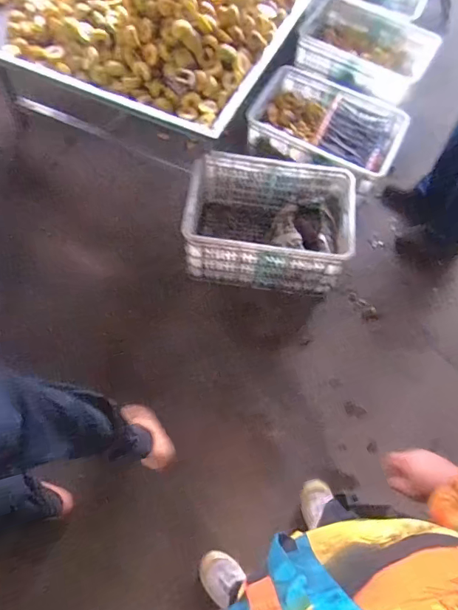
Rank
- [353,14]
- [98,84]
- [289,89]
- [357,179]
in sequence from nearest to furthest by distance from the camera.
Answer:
[98,84] → [357,179] → [289,89] → [353,14]

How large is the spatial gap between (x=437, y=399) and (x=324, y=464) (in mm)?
428

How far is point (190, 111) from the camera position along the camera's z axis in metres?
1.215

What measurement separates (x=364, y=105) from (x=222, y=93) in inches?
23.15

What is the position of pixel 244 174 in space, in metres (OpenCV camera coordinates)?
(0.050, -0.432, 1.388)

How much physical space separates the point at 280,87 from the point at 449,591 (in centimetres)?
166.1

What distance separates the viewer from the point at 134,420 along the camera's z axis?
110.6 cm

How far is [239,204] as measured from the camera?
1488 mm

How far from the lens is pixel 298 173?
1.344 m

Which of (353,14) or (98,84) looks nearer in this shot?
(98,84)

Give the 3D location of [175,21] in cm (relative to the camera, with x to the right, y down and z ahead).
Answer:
(-15.1, -80.2, 118.3)

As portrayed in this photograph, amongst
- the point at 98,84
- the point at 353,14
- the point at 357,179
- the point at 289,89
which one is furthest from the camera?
the point at 353,14

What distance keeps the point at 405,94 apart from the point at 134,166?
42.15 inches

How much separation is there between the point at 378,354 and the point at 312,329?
0.235 meters

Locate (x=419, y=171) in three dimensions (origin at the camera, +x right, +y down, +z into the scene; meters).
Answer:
(0.777, -0.545, 1.712)

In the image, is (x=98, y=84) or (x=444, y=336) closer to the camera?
(x=98, y=84)

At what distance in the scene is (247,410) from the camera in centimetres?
140.6

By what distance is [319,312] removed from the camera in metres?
1.412

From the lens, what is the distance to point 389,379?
137.9 centimetres

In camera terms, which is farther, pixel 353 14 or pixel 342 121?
pixel 353 14

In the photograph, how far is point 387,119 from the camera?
1.467m

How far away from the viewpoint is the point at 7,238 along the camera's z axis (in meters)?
1.622

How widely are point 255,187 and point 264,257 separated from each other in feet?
0.946
